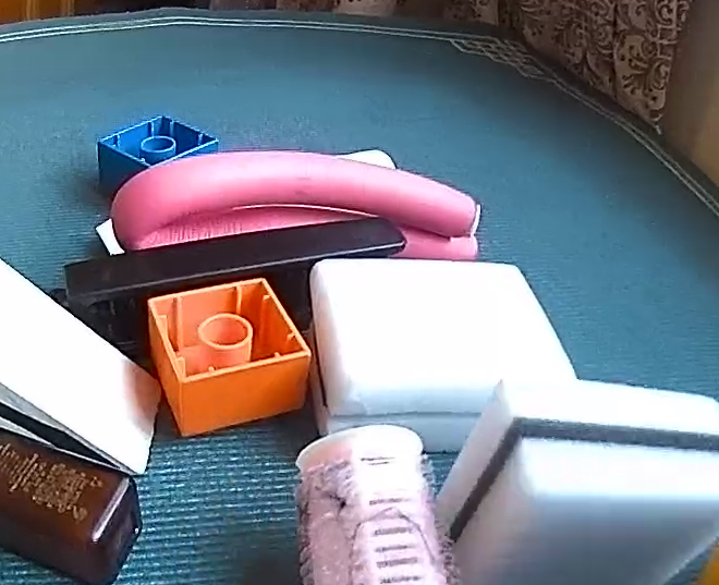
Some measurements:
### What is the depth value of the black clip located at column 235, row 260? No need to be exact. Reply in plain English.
The distance between the lens and the black clip located at column 235, row 260 is 7 inches.

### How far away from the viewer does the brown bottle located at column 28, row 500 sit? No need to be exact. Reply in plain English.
The scene depth at the brown bottle located at column 28, row 500 is 5 inches.

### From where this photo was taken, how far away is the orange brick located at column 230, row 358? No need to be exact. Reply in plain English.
From the lens, the orange brick located at column 230, row 358 is about 6 inches away.

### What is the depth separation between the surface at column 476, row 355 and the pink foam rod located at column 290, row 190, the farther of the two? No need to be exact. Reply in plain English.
The difference in camera distance, the pink foam rod located at column 290, row 190 minus the surface at column 476, row 355, is 1 inch.

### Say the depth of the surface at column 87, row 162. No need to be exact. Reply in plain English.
From where the picture was taken, the surface at column 87, row 162 is about 10 inches away.

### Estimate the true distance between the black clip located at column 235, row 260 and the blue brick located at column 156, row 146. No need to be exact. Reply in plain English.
From the black clip located at column 235, row 260 to the blue brick located at column 156, row 146 it is 3 inches.

